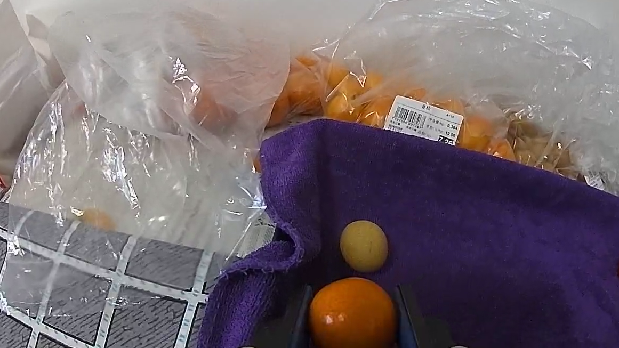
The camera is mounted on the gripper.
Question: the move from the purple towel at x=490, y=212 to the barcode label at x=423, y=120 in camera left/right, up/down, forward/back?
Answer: Left 4.0cm, up 7.2cm and forward 3.4cm

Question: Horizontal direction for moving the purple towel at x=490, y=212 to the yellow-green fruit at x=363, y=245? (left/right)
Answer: Left

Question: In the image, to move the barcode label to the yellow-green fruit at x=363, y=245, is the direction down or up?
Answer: Down

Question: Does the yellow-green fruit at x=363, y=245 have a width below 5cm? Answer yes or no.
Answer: Yes

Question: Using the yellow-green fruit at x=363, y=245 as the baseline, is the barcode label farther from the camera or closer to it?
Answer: Farther

